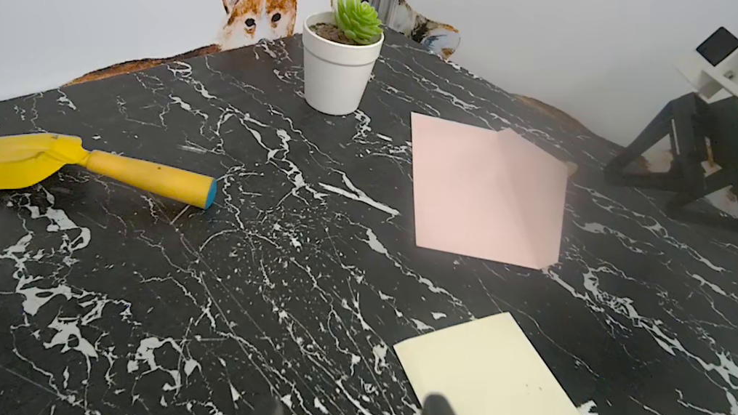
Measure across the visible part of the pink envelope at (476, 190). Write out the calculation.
Physical span ≈ 15.7 cm
Edges: (414, 180), (563, 206)
Apparent span = √((563 − 414)² + (206 − 180)²) = 151 px
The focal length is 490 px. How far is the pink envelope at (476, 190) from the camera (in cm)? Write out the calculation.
Depth = focal length × physical span / apparent span = 490 × 15.7 / 151 = 50.9 cm
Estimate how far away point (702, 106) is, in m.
0.349
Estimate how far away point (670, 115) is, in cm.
35.9
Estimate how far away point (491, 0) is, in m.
0.732
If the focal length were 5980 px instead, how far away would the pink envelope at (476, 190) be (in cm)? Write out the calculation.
Depth = focal length × physical span / apparent span = 5980 × 15.7 / 151 = 621.8 cm
